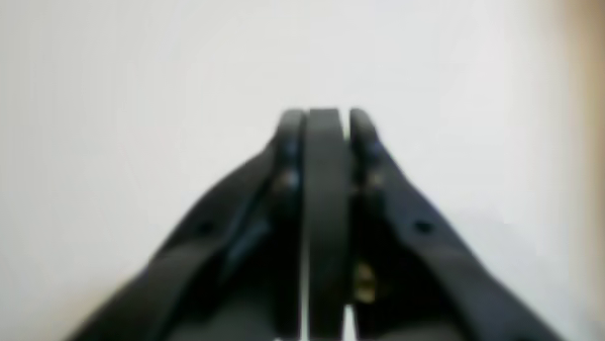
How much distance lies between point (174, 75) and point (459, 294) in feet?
0.54

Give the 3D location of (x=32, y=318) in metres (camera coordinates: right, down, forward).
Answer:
(-0.099, 0.054, 0.204)

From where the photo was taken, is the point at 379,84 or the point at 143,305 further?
the point at 379,84

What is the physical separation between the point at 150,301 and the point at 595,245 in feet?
0.51

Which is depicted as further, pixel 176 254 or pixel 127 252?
pixel 127 252

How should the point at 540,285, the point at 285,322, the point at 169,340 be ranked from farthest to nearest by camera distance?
the point at 540,285
the point at 285,322
the point at 169,340

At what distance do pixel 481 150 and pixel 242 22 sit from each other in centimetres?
10.0

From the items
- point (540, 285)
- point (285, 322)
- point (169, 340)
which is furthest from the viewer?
point (540, 285)

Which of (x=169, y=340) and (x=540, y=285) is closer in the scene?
(x=169, y=340)

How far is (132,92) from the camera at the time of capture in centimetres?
21.4

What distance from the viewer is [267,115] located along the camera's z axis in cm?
20.2

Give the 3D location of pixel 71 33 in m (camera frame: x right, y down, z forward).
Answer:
(-0.092, -0.054, 0.222)

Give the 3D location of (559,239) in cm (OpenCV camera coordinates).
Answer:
(8.4, 2.3, 17.7)

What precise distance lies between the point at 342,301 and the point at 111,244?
131mm

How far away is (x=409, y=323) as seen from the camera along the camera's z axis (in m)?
0.08

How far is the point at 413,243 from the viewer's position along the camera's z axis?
3.20 inches

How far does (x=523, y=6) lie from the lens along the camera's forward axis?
0.19 metres

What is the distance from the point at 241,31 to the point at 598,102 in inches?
5.07

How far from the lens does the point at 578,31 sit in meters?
0.18

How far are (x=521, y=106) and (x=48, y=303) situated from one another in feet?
0.60

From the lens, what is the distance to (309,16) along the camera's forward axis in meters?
0.20

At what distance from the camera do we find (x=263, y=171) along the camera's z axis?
0.332 feet

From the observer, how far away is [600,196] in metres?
0.18
